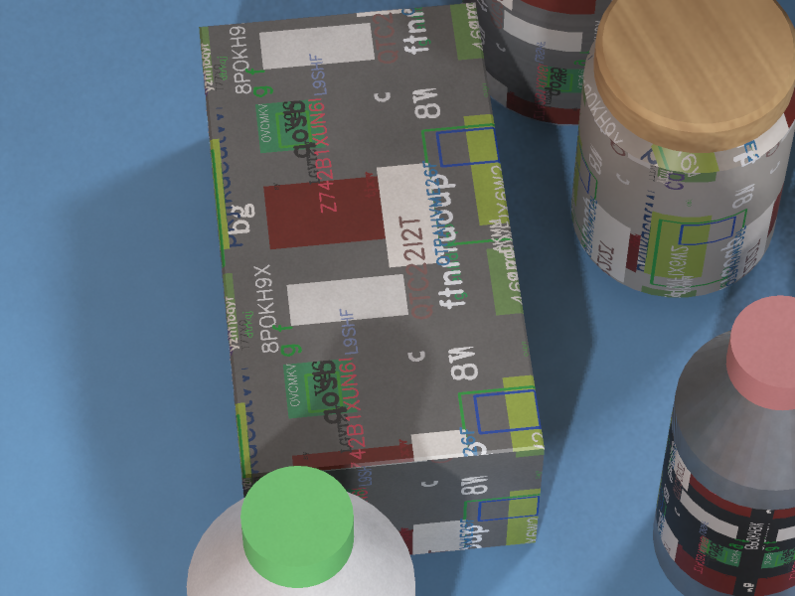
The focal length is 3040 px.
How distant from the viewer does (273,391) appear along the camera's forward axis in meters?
0.912

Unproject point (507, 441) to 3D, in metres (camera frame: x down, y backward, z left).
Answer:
(0.043, -0.903, -0.033)

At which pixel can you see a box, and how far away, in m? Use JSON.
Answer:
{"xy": [375, 269], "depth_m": 0.934}

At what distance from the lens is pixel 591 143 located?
3.135 feet

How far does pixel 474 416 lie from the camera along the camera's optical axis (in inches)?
35.74

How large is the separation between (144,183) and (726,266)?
19.9cm

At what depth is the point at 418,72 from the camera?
3.189 feet

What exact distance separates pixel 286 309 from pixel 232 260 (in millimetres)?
24

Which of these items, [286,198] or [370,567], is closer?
[370,567]

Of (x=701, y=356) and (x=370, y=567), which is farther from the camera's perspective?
(x=701, y=356)

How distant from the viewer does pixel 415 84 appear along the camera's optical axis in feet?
3.181

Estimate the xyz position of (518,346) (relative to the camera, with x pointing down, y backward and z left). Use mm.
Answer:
(15, -920, -37)

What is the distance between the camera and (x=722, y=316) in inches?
39.40

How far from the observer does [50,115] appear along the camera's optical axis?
1.041m

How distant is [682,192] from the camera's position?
94.3cm

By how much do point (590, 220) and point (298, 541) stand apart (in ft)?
0.735

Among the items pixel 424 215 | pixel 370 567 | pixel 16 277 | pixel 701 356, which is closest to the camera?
pixel 370 567

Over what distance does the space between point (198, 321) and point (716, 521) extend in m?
0.199
